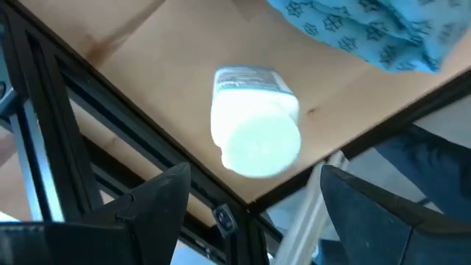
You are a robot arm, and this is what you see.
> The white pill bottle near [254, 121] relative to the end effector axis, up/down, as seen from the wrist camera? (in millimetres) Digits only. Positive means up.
+23
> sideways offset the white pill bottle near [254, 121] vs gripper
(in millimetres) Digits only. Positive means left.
+2
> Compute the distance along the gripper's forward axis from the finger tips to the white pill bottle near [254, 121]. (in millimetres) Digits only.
9
